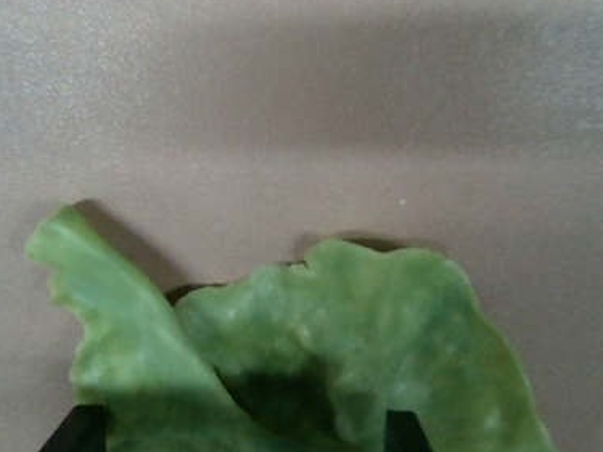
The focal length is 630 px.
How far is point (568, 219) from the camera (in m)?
0.151
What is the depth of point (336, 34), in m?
0.141
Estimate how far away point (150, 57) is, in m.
0.143
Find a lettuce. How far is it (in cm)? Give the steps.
Position in the image: (248, 393)
Edges: (109, 434), (478, 310)
Span in the image = sqrt((478 - 109)**2 + (434 - 310)**2) = 389 px
Actual span ~ 9.5 cm
Distance = focal length * actual span / span in the image = 630 * 9.5 / 389 = 15.4 cm
